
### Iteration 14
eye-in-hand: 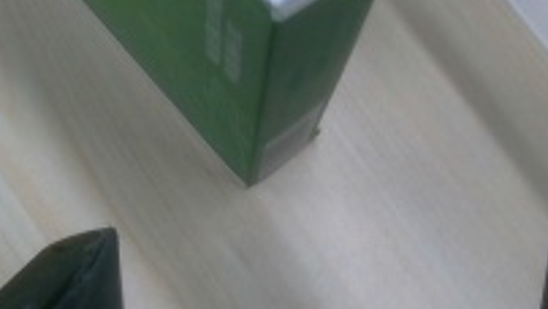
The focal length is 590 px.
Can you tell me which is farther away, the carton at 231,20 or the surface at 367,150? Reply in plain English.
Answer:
That's the surface at 367,150.

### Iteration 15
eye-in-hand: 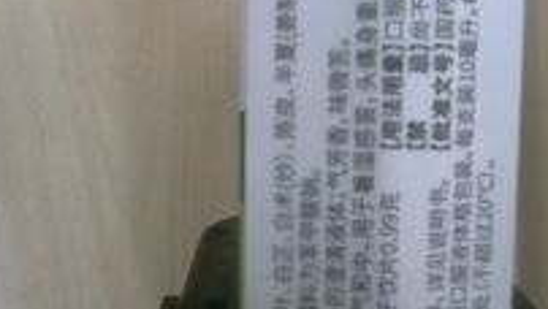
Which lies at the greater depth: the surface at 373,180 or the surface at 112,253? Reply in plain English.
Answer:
The surface at 112,253 is the farther one.

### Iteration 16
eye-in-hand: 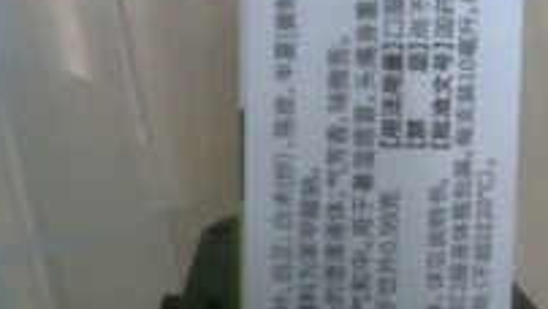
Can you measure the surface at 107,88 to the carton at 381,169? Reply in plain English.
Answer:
Just about 140 mm.
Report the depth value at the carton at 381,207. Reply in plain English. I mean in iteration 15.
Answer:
It's roughly 65 mm from the lens.
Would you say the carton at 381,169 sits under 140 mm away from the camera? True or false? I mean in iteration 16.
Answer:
True.
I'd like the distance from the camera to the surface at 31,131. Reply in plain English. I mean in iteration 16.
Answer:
Somewhere near 187 mm.
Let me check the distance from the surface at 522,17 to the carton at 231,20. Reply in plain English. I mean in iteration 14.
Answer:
About 140 mm, straight-line.
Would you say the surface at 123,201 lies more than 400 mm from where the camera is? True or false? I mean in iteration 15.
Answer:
False.
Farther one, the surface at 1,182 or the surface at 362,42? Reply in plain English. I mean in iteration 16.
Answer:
The surface at 1,182, it's more distant.
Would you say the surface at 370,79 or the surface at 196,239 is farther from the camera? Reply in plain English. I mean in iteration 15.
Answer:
The surface at 196,239 is further away.
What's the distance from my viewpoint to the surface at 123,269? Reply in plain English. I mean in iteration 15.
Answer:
Looks like 185 mm.
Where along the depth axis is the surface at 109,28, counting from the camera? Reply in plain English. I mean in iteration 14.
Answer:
Approximately 180 mm.
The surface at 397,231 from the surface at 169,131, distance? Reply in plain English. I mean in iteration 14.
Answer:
Around 74 mm.
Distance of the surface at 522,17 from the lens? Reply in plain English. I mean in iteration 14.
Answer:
Maybe 203 mm.
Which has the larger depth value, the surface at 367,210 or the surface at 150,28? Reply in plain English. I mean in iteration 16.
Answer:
The surface at 150,28 is more distant.
